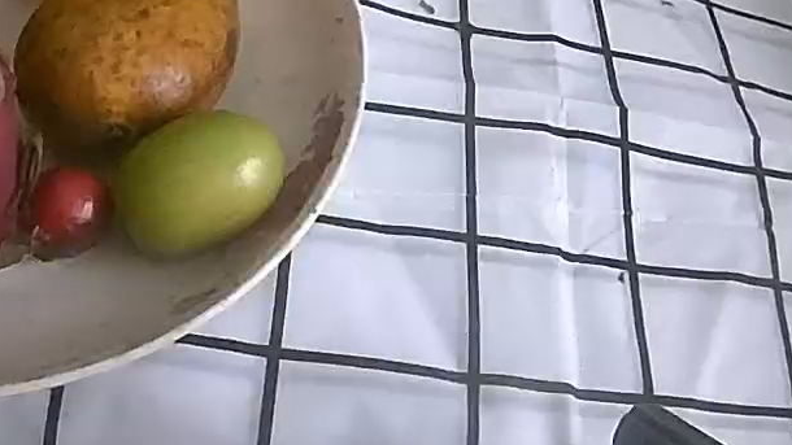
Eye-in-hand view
1. Which side of the small red fruit at (66, 209), right or left, should a spoon go if it must sit between the small red fruit at (66, 209) and the green fruit at (200, 179) in the picture?
A. right
B. left
A. right
2. If the green fruit at (200, 179) is going to bump into the small red fruit at (66, 209) by moving sideways, it has to move which way in the picture, right or left?
A. left
B. right
A. left
